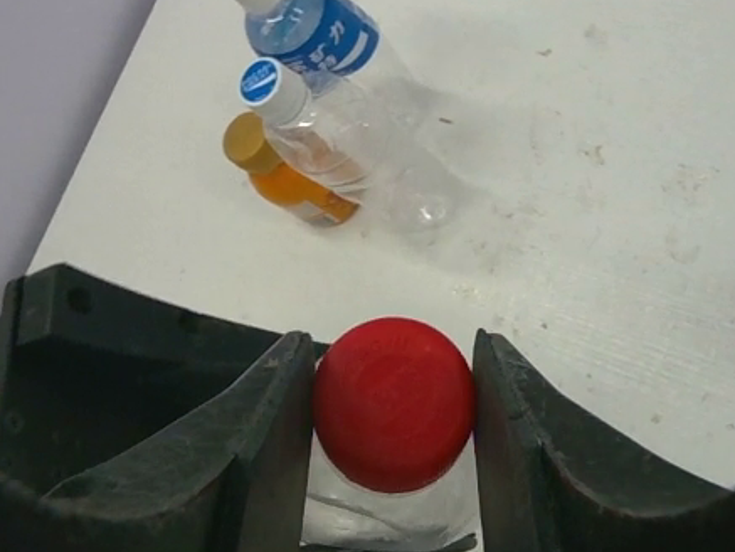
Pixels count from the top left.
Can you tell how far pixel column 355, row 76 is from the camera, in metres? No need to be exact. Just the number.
0.51

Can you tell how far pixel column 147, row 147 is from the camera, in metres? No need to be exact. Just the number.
0.74

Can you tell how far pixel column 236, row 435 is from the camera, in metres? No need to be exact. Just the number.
0.09

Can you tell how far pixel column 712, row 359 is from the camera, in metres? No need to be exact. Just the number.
0.44

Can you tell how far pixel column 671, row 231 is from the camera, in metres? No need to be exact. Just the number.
0.47

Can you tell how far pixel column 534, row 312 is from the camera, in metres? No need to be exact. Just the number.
0.51

